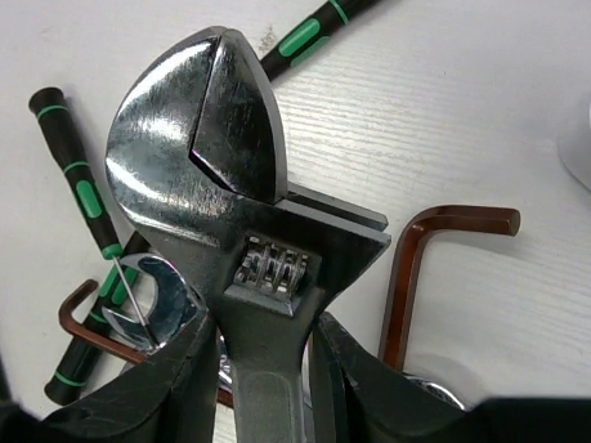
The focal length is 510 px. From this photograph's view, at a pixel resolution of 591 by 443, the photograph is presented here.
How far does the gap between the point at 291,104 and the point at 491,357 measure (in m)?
0.139

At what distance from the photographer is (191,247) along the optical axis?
0.382ft

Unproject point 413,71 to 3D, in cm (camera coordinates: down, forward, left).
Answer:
(-6.4, 22.5, -5.1)

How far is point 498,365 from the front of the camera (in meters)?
0.207

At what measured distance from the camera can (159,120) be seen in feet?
0.357

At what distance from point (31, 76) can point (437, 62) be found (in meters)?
0.211

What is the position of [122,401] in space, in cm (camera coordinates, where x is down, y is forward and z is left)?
(2.9, 7.8, 2.8)

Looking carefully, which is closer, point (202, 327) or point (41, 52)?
point (202, 327)

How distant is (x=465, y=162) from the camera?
21.7 cm

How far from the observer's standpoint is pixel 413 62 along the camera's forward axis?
0.739ft

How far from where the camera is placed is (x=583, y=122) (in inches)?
7.25

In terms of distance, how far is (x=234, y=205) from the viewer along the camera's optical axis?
0.371 feet

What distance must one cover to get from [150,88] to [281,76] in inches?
5.43

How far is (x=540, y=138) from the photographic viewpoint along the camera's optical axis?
0.692 feet

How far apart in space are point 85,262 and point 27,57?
0.393ft

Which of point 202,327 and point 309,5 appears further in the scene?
point 309,5

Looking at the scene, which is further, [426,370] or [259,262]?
[426,370]
